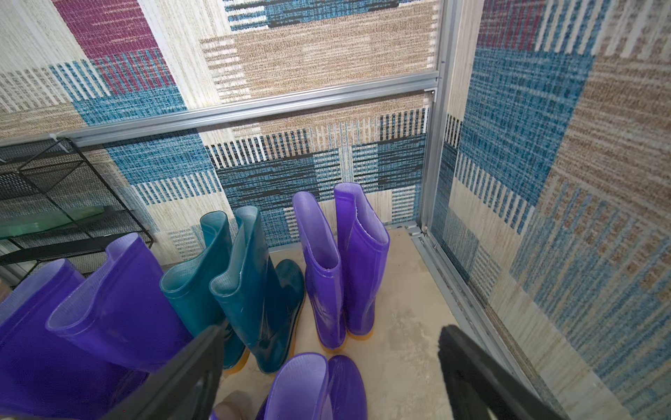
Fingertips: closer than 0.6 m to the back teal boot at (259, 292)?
Yes
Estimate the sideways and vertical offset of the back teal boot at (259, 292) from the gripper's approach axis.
Left by 0.108 m, then down by 0.171 m
